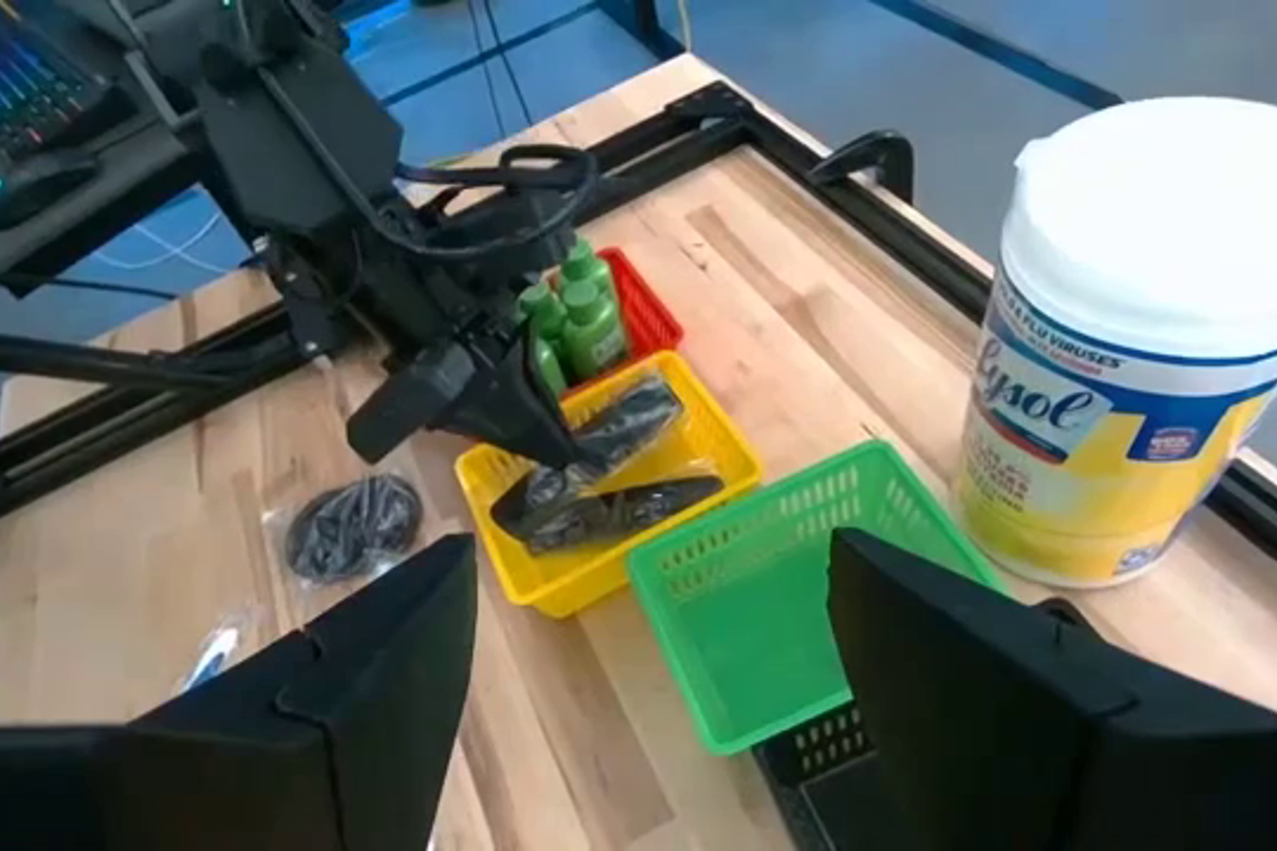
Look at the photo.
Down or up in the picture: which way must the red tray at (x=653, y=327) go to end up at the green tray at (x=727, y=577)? Down.
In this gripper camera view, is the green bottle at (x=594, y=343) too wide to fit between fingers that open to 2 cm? Yes.
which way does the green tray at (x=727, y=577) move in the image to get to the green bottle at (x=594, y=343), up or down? Up.
